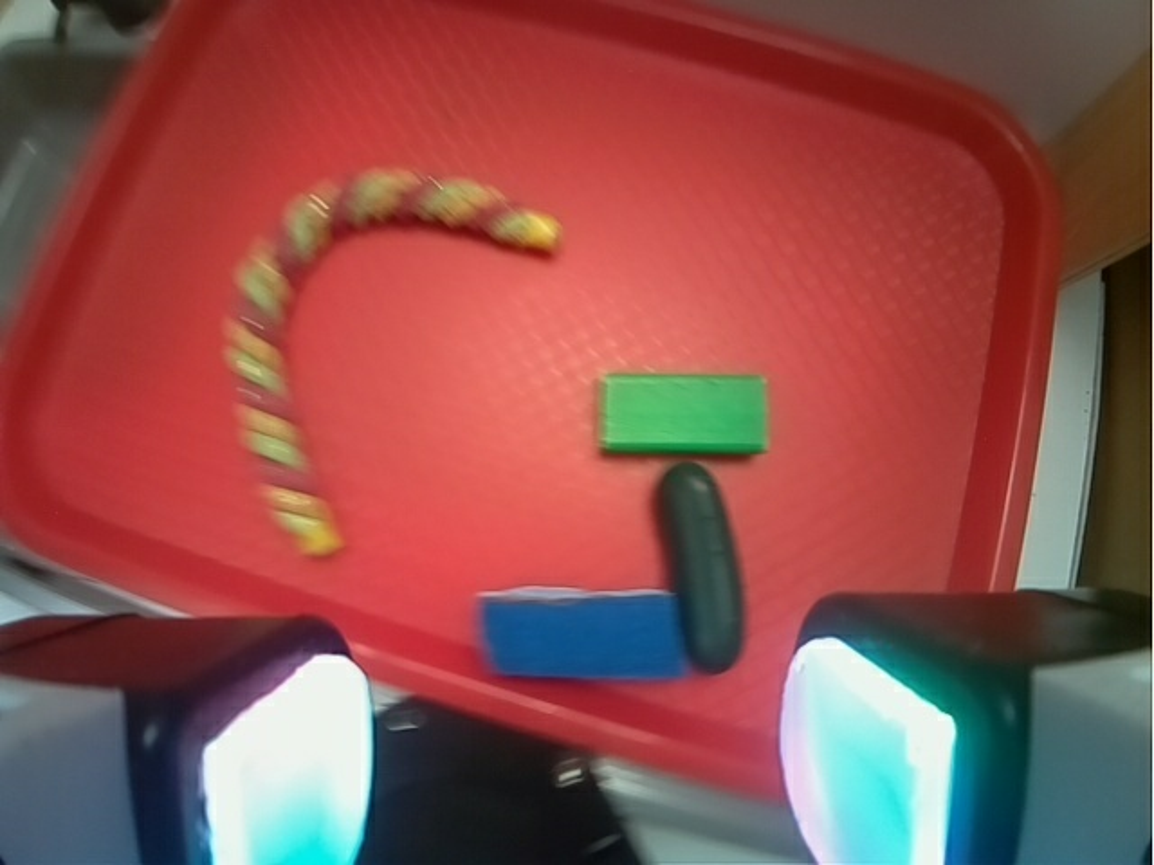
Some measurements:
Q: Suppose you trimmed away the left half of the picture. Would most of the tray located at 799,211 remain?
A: yes
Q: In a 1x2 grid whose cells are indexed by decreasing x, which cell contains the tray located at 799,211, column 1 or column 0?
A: column 0
